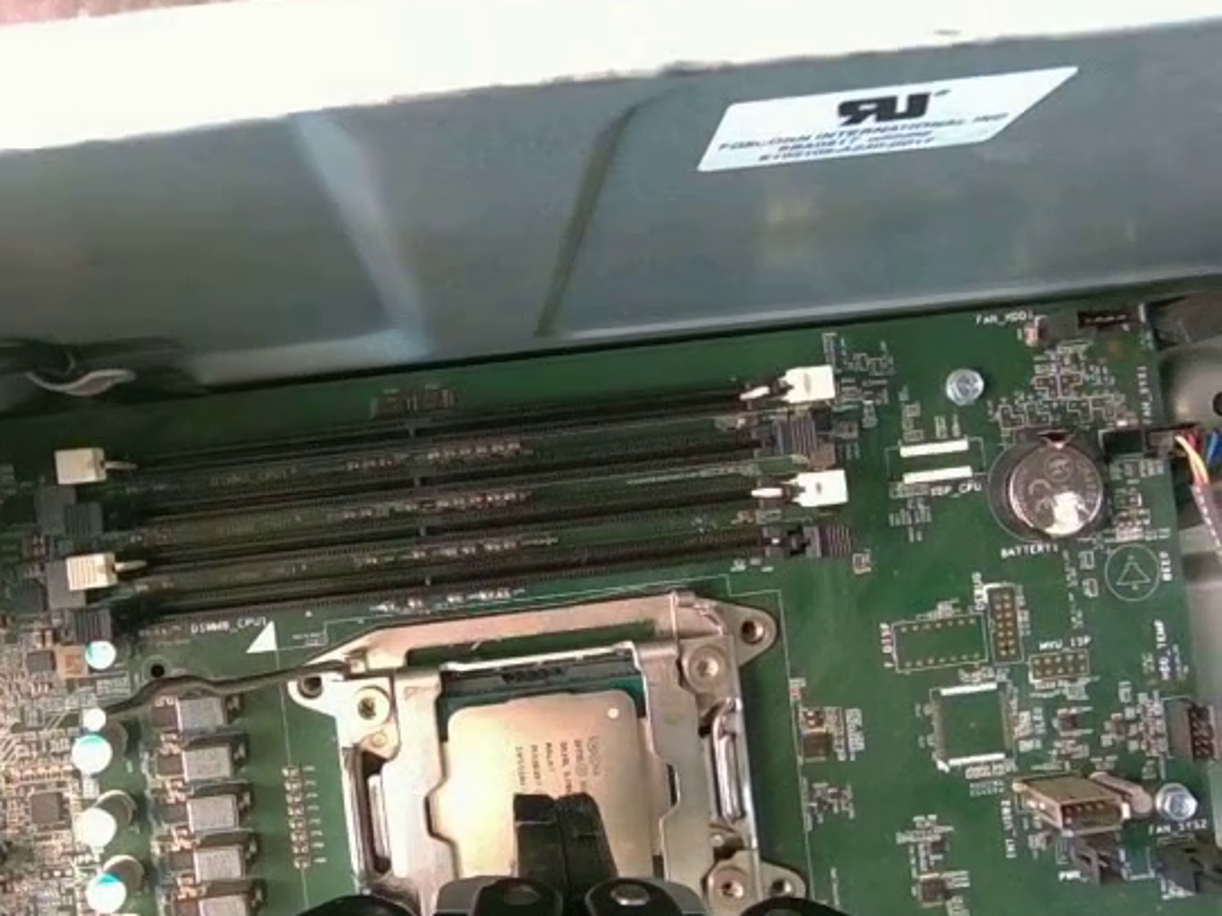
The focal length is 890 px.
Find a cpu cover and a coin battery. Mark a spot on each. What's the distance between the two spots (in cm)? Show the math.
Cpu cover: at (385, 773), depth ≈ 18.0 cm
Coin battery: at (1043, 485), depth ≈ 18.5 cm
Offset in the image plane ≈ 14.9 cm
Depth offset = 18.5 − 18.0 = 0.5 cm
Distance = √(offset in the image plane² + depth offset²) = √(14.9² + 0.5²) = 14.9 cm
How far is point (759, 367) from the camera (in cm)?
18.9
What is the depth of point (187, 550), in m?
0.186
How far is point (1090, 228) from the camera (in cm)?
13.7
